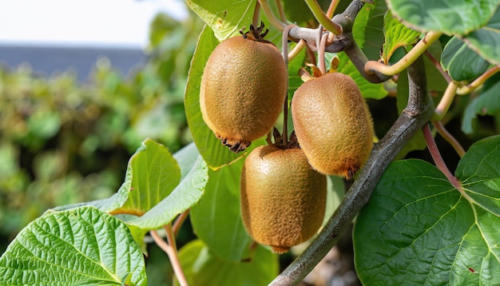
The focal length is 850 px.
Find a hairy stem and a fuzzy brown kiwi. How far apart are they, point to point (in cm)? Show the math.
Hairy stem: at (405, 59), depth ~ 47.3 cm
Fuzzy brown kiwi: at (243, 89), depth ~ 48.3 cm
Difference in the image plane ~ 9.2 cm
Depth difference = 48.3 - 47.3 = 1.0 cm
Total distance = sqrt(difference in the image plane**2 + depth difference**2) = sqrt(9.2**2 + 1.0**2) = 9.3 cm
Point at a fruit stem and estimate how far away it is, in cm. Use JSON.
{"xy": [286, 97], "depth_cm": 50.9}
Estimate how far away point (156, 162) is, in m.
0.627
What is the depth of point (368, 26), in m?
0.576
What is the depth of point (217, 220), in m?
0.738
